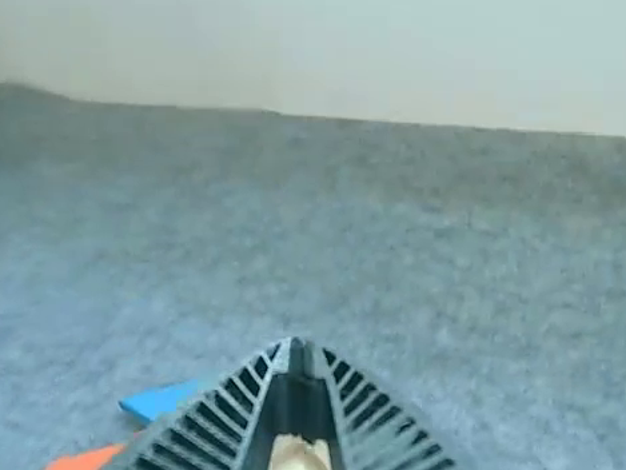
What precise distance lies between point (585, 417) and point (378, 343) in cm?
9.7

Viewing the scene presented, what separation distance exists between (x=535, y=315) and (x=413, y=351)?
0.06 m

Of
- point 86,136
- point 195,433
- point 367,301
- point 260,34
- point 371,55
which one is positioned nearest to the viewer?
point 195,433

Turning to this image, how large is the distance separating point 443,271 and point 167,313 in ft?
0.51

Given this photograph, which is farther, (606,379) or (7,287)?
(7,287)

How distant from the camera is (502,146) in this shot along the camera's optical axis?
0.43 m

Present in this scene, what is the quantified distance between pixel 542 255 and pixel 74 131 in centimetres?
44.1

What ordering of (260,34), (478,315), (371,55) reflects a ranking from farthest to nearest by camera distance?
1. (260,34)
2. (371,55)
3. (478,315)

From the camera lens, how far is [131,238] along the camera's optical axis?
40.7 centimetres

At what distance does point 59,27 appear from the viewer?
604mm

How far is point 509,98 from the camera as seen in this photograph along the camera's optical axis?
0.43m

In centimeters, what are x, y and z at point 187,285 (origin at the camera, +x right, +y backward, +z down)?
(-7.3, -35.6, 2.9)

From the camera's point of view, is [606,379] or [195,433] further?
[606,379]

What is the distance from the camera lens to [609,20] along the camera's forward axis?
1.225 ft

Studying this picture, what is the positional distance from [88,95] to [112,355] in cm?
40.6

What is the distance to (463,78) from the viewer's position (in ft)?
1.44

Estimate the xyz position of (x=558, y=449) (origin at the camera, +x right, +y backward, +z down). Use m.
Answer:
(0.097, -0.233, 0.085)

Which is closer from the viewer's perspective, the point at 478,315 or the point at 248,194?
the point at 478,315

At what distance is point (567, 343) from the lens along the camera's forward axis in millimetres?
274

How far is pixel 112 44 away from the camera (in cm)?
58.2

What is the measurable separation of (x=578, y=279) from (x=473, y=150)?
0.15 meters

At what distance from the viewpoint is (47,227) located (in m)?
0.44

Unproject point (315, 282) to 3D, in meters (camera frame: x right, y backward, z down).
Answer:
(0.002, -0.339, 0.027)
